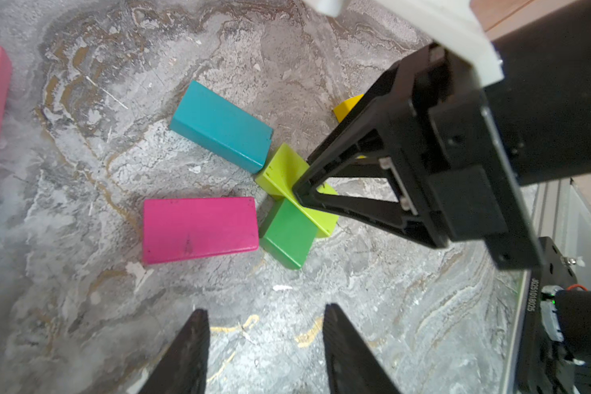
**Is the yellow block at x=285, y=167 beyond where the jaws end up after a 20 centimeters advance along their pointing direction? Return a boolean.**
False

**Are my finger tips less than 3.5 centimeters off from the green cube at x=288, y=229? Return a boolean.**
False

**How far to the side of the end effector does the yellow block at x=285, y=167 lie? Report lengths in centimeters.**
Right 1.2 centimeters

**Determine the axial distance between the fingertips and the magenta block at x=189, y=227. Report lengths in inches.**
1.8 inches

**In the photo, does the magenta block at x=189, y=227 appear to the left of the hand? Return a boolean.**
True

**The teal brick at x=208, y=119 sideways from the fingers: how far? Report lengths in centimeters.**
Left 3.4 centimeters

